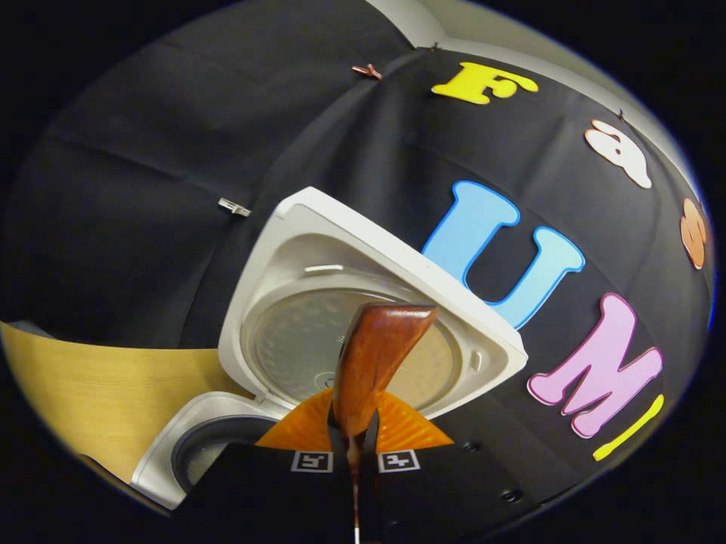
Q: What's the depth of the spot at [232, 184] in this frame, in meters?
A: Roughly 0.517 m.
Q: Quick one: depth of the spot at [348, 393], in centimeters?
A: It's roughly 8.9 cm from the lens.
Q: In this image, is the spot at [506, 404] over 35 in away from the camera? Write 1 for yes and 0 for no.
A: 0
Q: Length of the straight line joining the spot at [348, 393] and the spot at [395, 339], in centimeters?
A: About 3.5 cm apart.
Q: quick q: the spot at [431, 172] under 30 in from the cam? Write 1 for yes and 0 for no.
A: 1
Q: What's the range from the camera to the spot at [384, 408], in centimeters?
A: 10.2 cm or so.
